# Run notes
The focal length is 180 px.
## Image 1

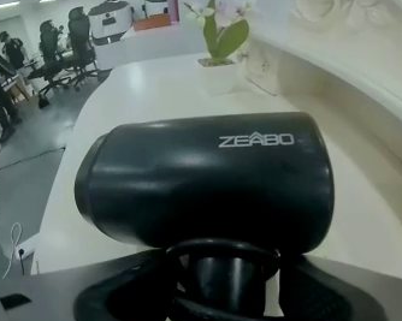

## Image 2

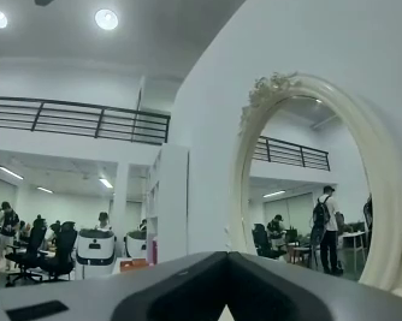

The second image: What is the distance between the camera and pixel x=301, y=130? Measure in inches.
Roughly 17.1 inches from the viewpoint.
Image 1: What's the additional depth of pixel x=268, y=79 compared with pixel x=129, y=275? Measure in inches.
Pixel x=268, y=79 is 8.3 inches farther back.
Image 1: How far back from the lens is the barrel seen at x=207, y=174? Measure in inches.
Close to 3.1 inches.
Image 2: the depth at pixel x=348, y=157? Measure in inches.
About 11.6 inches.
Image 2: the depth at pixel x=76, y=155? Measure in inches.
It's 136.7 inches away.
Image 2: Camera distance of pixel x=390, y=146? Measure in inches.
About 7.7 inches.
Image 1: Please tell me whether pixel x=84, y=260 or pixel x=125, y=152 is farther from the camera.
Pixel x=84, y=260 is more distant.
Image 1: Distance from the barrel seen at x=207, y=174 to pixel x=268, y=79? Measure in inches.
Looks like 10.7 inches.
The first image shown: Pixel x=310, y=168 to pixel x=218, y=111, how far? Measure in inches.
The distance is about 8.6 inches.
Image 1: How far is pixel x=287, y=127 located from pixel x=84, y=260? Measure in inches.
That's roughly 7.7 inches.
